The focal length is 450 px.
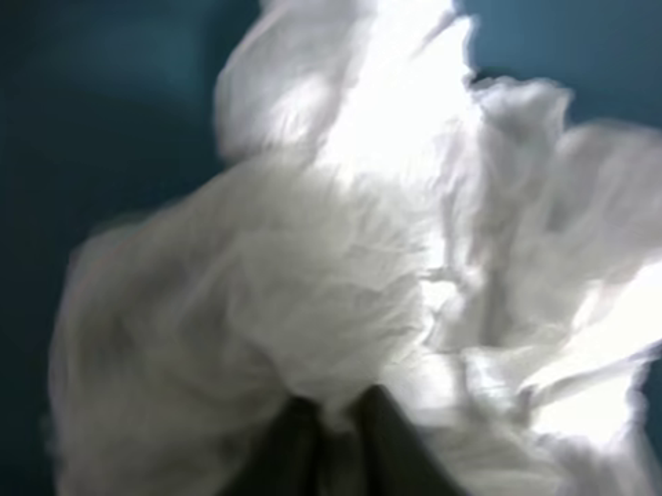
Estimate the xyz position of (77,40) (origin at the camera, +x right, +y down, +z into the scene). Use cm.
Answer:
(-5.5, -4.5, 9.7)

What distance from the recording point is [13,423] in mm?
93

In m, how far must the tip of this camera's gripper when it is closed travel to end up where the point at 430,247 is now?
0.040

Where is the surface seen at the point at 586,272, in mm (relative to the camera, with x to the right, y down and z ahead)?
(56, 5, 96)

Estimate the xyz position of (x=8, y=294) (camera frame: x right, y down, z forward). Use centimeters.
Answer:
(-6.7, 1.0, 9.4)

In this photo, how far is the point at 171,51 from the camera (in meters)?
0.101

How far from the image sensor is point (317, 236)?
0.296 ft

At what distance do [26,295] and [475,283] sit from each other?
0.096 metres

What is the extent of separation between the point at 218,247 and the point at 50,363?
4.4 centimetres

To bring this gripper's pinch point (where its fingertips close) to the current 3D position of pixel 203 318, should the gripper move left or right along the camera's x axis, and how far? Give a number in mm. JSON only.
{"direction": "left", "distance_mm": 25}

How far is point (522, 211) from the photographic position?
9.9 centimetres

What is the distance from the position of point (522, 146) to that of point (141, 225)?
0.084 m

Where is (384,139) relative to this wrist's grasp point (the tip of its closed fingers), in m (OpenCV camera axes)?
(0.011, -0.057, 0.002)

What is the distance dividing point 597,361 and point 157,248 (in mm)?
97

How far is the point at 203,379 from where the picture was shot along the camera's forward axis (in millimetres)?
88

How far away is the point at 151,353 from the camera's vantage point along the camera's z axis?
0.089 meters

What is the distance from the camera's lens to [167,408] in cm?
8.8

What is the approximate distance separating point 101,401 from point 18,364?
2.1cm

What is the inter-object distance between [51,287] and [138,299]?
22 mm

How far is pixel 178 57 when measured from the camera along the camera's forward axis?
102 millimetres

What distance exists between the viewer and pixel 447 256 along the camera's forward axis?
0.317 feet
